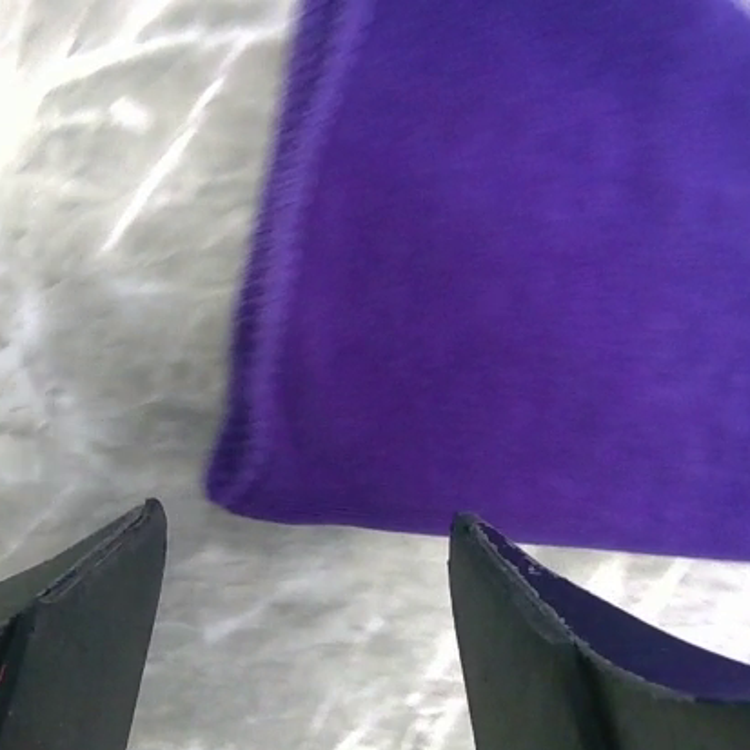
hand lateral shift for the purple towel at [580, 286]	0.08 meters right
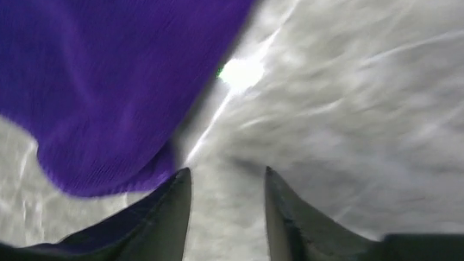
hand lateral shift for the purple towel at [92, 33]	0.06 meters left
